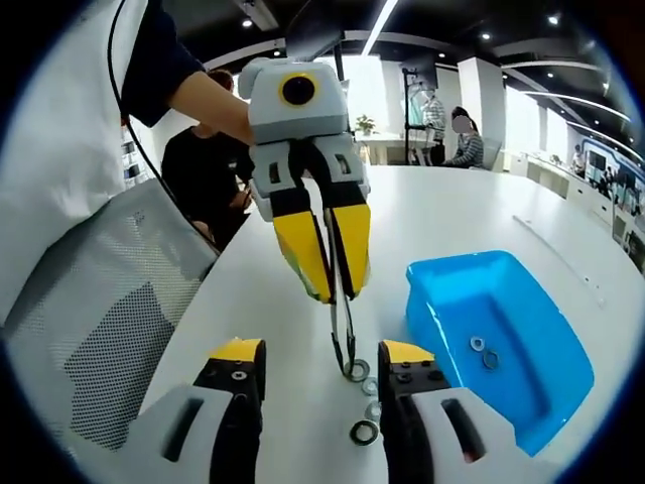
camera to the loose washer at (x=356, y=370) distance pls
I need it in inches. about 5.4 inches
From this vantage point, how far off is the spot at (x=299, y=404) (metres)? about 0.117 metres
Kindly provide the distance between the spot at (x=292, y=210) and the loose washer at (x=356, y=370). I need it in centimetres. about 12.2 centimetres
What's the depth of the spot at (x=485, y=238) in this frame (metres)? about 0.264 metres
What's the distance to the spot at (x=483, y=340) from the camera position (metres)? about 0.130 metres
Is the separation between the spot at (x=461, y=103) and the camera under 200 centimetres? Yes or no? no
